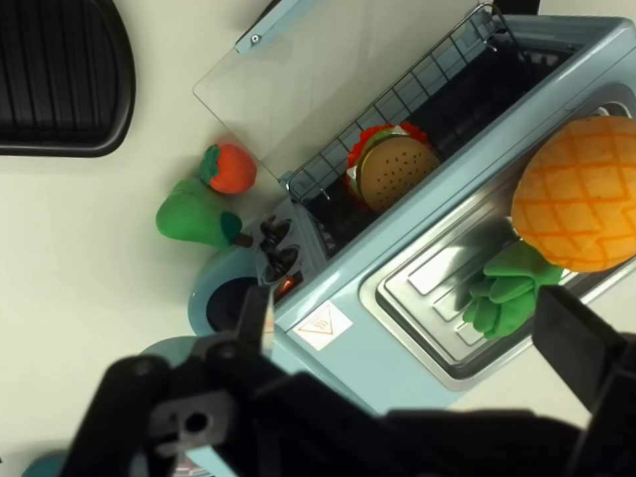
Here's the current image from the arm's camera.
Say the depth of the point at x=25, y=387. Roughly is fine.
58 cm.
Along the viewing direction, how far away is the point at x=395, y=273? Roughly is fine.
37 cm.
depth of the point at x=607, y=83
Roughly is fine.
32 cm.
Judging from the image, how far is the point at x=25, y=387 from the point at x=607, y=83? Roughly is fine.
66 cm.
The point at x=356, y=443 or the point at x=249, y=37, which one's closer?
The point at x=356, y=443.
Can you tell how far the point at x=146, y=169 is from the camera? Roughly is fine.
49 cm.
